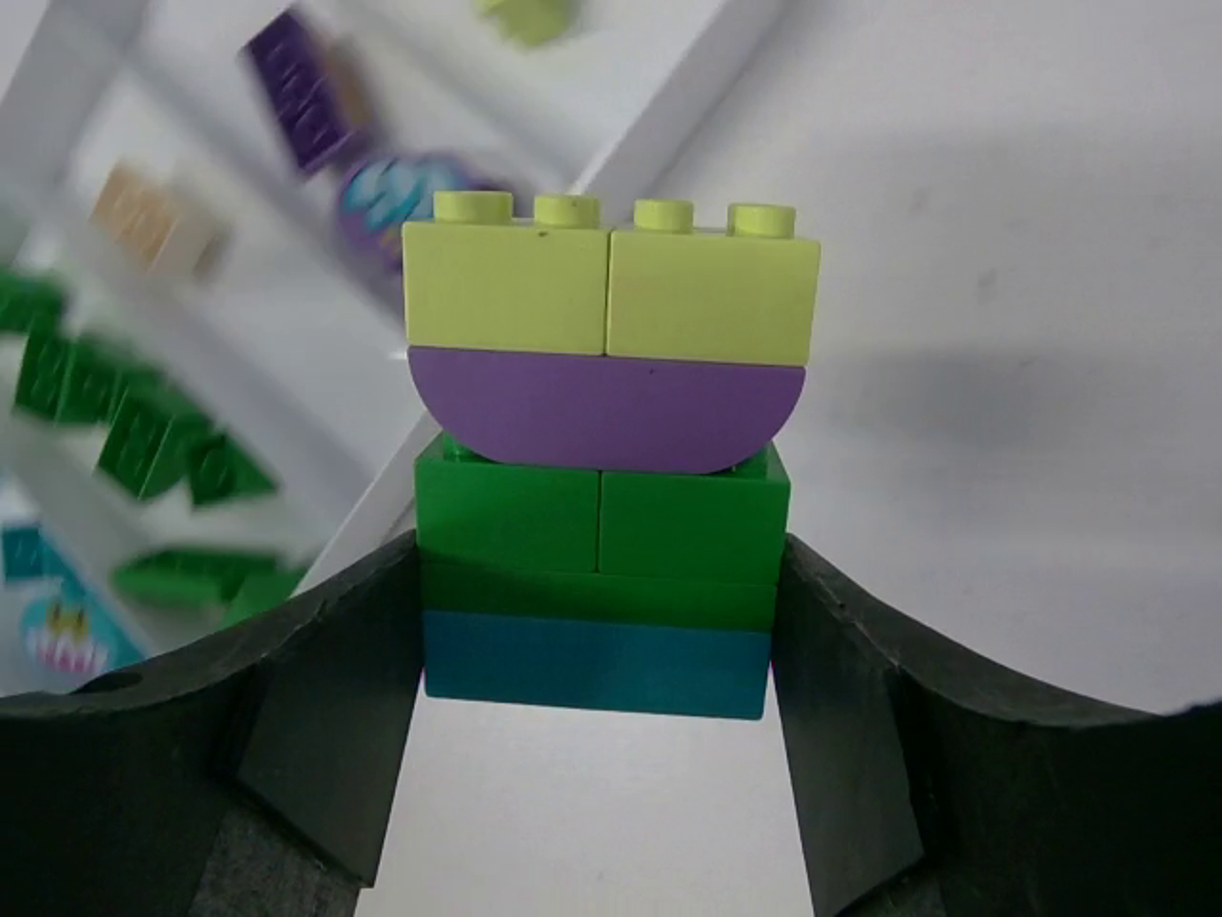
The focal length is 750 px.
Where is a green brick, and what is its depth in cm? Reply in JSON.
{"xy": [680, 526], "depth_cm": 12.7}
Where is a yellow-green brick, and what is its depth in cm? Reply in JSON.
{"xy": [493, 281], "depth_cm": 11.4}
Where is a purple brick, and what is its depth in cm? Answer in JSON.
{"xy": [319, 128], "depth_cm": 30.0}
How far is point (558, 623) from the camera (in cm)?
13.4
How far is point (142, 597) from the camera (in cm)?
33.7
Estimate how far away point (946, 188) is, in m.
0.252
